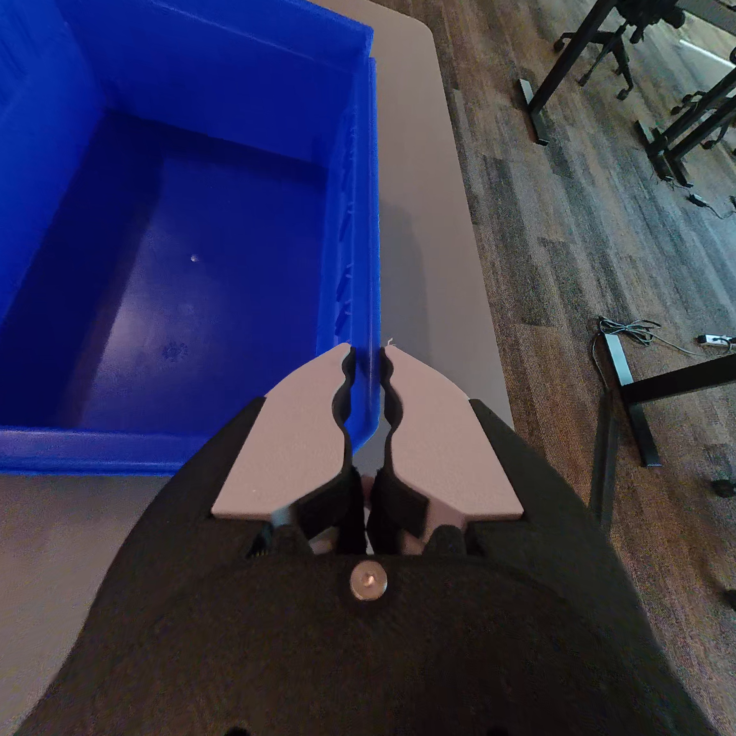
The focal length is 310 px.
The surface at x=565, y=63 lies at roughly 164.0 cm from the camera.
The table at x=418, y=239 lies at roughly 30.1 cm from the camera.
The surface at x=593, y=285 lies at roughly 149.2 cm from the camera.
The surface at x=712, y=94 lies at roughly 184.4 cm from the camera.
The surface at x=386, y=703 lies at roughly 3.9 cm from the camera.
